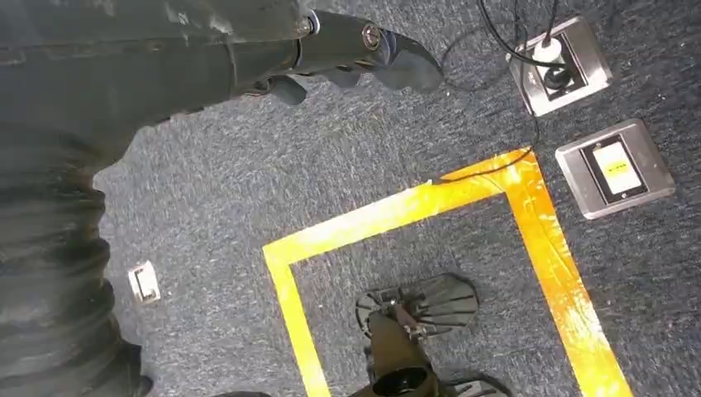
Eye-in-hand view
Q1. The spot at (140, 208) is how far from the camera?
A1. About 39.5 inches

Q2. Camera distance of the spot at (509, 92)?
A2. About 22.8 inches

Q3. Verify: the spot at (613, 101) has smaller depth from the camera than the spot at (445, 254).
A3. Yep

Q4. The spot at (533, 369) — depth?
A4. About 23.3 inches

Q5. Work out how far the spot at (636, 97) is from the camera's viewpoint.
A5. About 20.2 inches

